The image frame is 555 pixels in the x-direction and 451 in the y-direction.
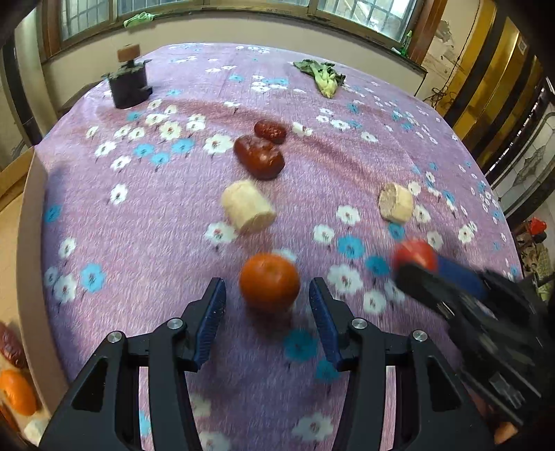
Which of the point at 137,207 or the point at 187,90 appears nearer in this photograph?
the point at 137,207

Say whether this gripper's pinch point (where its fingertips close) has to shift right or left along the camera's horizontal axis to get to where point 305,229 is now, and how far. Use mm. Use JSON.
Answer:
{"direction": "right", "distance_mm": 28}

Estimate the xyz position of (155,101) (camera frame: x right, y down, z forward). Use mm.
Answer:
(-148, -166, 219)

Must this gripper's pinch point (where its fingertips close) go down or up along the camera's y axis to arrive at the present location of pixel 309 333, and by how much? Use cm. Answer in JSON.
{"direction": "down", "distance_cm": 3.0}

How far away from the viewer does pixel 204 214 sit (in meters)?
0.150

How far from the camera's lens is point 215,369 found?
99 mm

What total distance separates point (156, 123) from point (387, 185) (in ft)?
0.796

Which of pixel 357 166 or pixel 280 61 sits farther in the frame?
pixel 280 61

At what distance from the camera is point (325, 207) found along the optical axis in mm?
169

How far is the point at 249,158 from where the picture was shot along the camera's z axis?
16.1cm

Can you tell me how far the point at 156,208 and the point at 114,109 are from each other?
0.204 m

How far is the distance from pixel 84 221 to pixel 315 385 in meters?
0.207

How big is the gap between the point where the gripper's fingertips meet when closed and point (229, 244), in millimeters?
36

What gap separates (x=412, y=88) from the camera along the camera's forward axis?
35.72 inches

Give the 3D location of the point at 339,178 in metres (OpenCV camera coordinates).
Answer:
(0.068, -0.046, 0.189)

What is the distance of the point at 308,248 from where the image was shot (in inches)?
5.83

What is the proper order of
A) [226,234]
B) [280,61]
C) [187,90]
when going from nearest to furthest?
[226,234], [187,90], [280,61]

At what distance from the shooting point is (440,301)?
0.229 ft

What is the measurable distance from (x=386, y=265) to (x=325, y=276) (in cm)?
5.7

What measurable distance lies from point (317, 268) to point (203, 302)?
8.1 centimetres

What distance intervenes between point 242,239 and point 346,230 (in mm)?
81

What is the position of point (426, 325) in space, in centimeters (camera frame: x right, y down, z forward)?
(13.2, 8.1, 12.7)

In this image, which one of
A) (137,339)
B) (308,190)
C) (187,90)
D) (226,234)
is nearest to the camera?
(137,339)

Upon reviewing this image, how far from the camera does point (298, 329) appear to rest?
11.8 centimetres

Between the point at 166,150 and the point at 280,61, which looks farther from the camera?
the point at 280,61

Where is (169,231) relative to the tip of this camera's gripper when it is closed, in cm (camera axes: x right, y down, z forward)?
(-6.8, -3.2, 0.8)

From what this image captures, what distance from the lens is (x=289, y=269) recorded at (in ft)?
0.368
